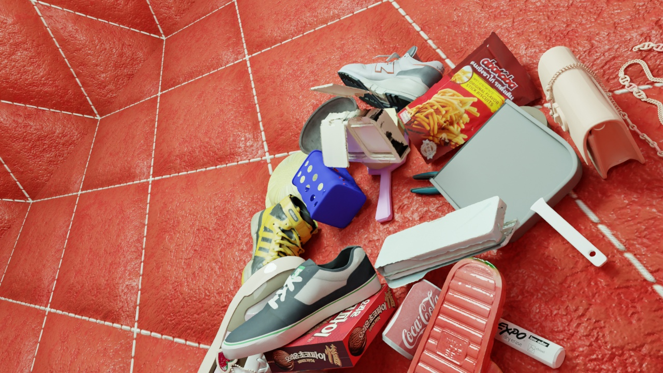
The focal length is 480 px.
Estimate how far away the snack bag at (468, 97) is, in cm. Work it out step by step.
Opposite edges: (410, 140), (519, 63)
True size across the line of sight ≈ 22.0 cm
Size in pixels = √((519 − 410)² + (140 − 63)²) = 133 px
Depth = focal length × true size ÷ size in pixels = 480 × 22.0 ÷ 133 = 79.4 cm
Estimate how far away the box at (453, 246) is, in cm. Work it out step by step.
Opposite edges: (381, 273), (516, 220)
True size across the line of sight ≈ 19.3 cm
Size in pixels = √((516 − 381)² + (273 − 220)²) = 145 px
Depth = focal length × true size ÷ size in pixels = 480 × 19.3 ÷ 145 = 63.9 cm
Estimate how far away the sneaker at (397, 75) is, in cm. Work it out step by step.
Opposite edges: (347, 86), (437, 61)
True size across the line of sight ≈ 18.4 cm
Size in pixels = √((437 − 347)² + (86 − 61)²) = 93 px
Depth = focal length × true size ÷ size in pixels = 480 × 18.4 ÷ 93 = 95.0 cm
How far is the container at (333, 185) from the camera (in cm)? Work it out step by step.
Opposite edges: (296, 171), (357, 213)
True size across the line of sight ≈ 13.2 cm
Size in pixels = √((357 − 296)² + (213 − 171)²) = 74 px
Depth = focal length × true size ÷ size in pixels = 480 × 13.2 ÷ 74 = 85.6 cm
